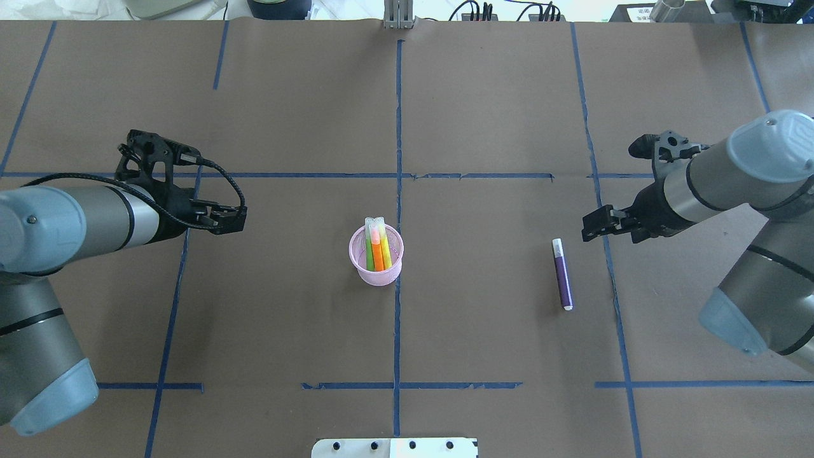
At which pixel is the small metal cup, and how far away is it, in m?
(664, 11), 1.073 m
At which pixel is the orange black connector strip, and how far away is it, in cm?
(472, 16), 113.3 cm
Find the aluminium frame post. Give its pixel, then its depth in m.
(397, 14), 0.992 m
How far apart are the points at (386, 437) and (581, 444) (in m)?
0.32
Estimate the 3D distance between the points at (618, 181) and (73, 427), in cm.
107.2
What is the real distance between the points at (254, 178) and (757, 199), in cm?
80.6
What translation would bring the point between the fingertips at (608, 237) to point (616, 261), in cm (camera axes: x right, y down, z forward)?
5.5, 4.6, 9.1
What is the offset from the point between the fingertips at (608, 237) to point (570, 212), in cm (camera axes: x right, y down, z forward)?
-1.9, -4.6, 12.8
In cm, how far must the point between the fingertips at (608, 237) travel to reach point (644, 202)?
14.3
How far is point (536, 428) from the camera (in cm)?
73.6
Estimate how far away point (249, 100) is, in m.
0.96
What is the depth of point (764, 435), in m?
0.74
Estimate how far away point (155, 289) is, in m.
0.82
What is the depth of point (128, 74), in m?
0.98
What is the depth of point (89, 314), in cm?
79.3
